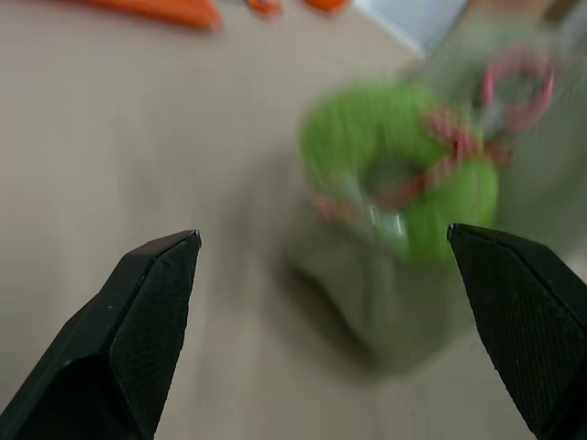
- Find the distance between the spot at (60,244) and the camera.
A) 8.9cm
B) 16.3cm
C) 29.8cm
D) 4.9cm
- B
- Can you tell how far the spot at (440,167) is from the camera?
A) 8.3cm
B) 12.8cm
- B
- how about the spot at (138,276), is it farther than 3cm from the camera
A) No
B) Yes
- B
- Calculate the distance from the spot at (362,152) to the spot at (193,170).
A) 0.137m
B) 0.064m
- A
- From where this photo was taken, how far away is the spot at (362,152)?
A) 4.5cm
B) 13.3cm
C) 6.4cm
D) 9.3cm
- B
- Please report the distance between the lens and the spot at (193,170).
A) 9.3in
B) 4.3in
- A
